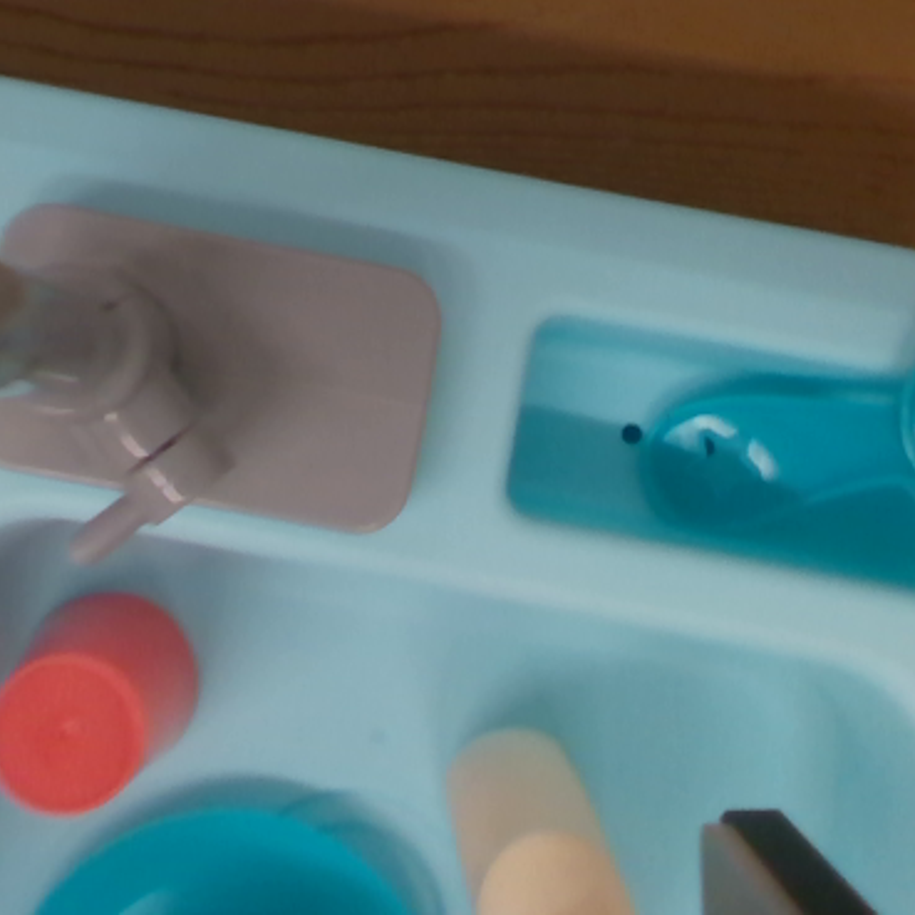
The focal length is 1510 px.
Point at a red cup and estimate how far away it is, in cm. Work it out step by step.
Position in the image: (100, 698)
Edges: (23, 660), (159, 751)
Size in pixels = sqrt((159 - 23)**2 + (751 - 660)**2) = 164 px
True size ~ 3.4 cm
Distance from the camera = focal length * true size / size in pixels = 1510 * 3.4 / 164 = 31.3 cm
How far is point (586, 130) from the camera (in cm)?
39.6
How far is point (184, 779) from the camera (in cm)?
35.1
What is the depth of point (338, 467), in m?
0.28
